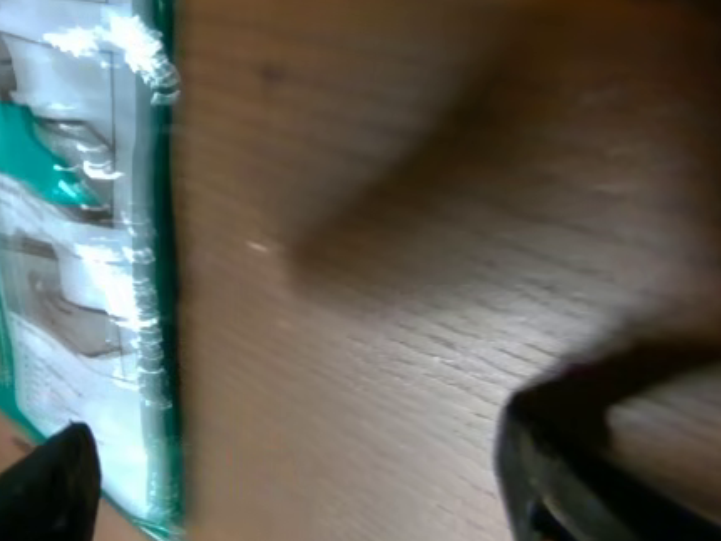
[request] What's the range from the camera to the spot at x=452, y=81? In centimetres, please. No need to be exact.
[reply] 8
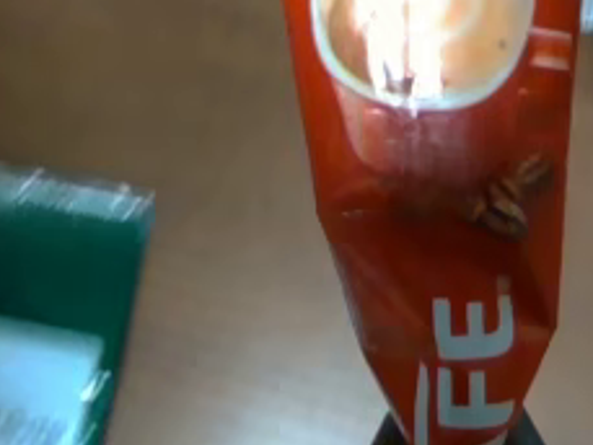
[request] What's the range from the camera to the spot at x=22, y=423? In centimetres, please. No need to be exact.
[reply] 26
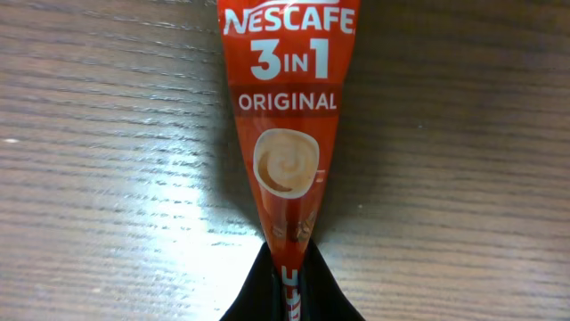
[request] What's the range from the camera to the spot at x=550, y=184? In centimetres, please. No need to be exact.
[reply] 9
